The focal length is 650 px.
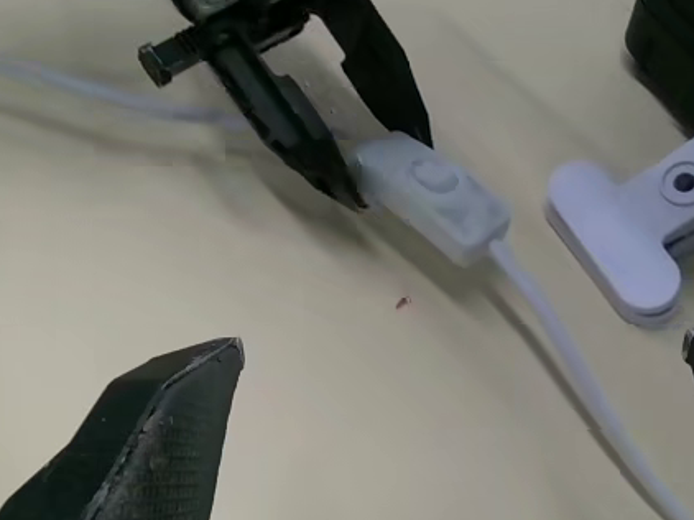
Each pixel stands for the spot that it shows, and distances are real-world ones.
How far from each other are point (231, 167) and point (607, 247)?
0.517 feet

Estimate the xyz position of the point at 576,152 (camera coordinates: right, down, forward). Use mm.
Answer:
(106, -49, 294)

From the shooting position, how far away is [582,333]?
23.8 centimetres

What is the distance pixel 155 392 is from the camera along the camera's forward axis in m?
0.075

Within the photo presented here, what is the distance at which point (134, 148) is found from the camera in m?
0.287

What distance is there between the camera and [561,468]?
0.206 metres

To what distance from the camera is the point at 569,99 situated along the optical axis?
1.030 feet

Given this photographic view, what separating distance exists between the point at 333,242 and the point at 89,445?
19.6cm

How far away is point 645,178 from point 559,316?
0.064 metres

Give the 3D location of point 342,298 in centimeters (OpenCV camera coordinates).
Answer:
(-0.1, 1.5, 24.6)

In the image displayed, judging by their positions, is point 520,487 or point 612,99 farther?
point 612,99

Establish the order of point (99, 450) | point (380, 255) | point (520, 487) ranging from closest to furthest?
point (99, 450) → point (520, 487) → point (380, 255)

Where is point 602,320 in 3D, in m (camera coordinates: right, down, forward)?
(0.098, 0.023, 0.241)

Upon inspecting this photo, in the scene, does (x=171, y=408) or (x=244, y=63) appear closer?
(x=171, y=408)

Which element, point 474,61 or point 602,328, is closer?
point 602,328

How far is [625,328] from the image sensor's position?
239 millimetres

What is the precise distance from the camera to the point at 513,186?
28.0 cm

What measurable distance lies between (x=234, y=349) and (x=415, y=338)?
0.467ft

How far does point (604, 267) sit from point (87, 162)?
0.703 ft

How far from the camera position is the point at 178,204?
270mm

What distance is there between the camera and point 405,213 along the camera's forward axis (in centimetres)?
22.7

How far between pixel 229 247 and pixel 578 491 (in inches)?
6.11

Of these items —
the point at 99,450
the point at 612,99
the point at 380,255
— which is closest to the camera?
the point at 99,450
